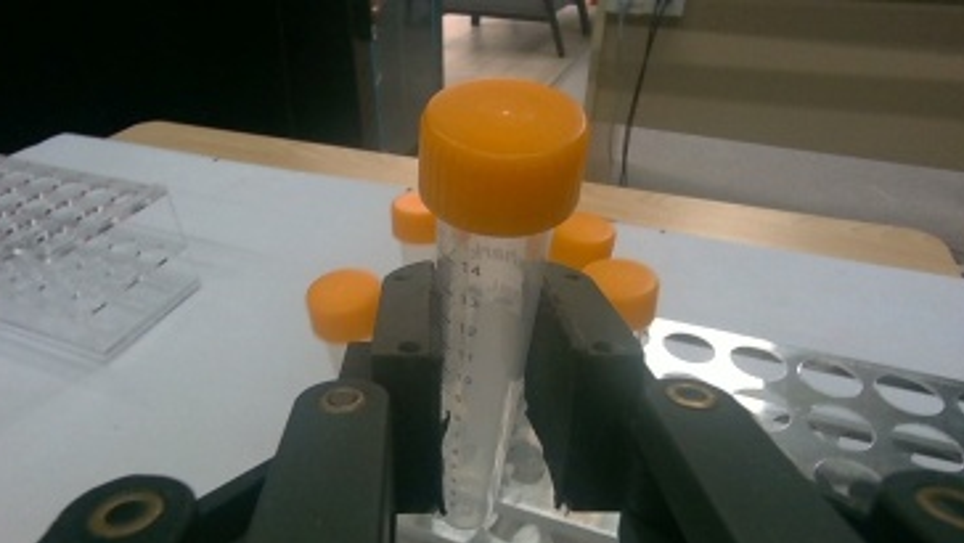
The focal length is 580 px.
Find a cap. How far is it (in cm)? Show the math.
Location: (626, 282)
Endpoints: (609, 260), (653, 313)
Span in the image = sqrt((653 - 609)**2 + (313 - 260)**2) = 69 px
True span ~ 1.9 cm
Depth = focal length * true span / span in the image = 580 * 1.9 / 69 = 16.0 cm
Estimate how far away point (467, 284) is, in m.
0.079
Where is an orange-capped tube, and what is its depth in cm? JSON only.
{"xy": [501, 125], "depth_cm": 6.7}
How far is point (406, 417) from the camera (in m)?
0.079
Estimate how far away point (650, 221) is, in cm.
46.0
